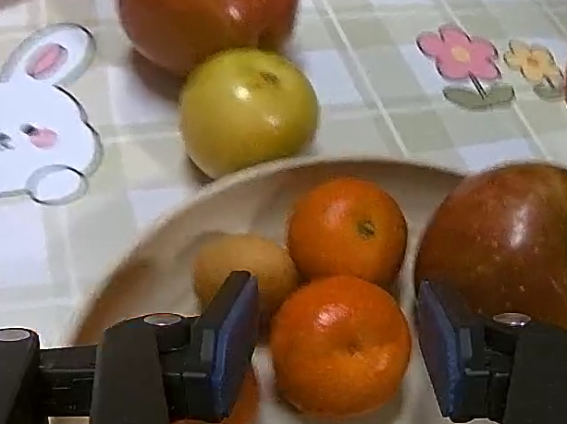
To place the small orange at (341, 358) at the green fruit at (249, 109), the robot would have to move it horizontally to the left in the image.
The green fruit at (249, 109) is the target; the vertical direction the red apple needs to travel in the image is up.
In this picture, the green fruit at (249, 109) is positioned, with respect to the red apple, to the left.
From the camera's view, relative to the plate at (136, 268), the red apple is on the right.
